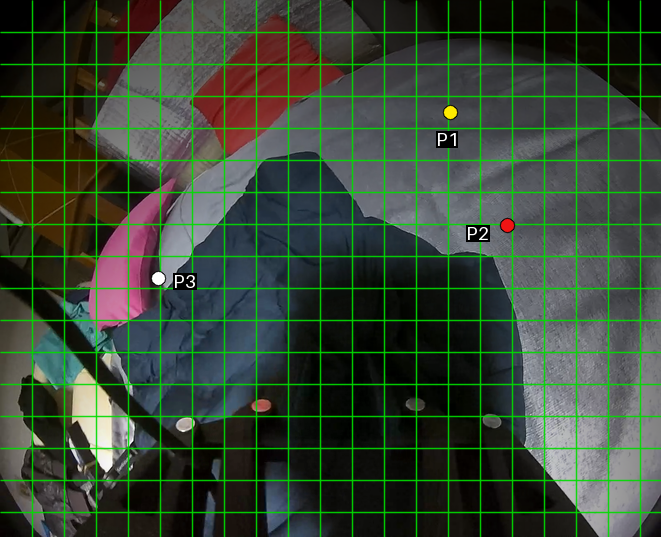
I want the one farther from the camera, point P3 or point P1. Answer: Point P3
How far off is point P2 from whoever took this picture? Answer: 0.127 m
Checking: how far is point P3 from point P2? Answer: 0.679 m
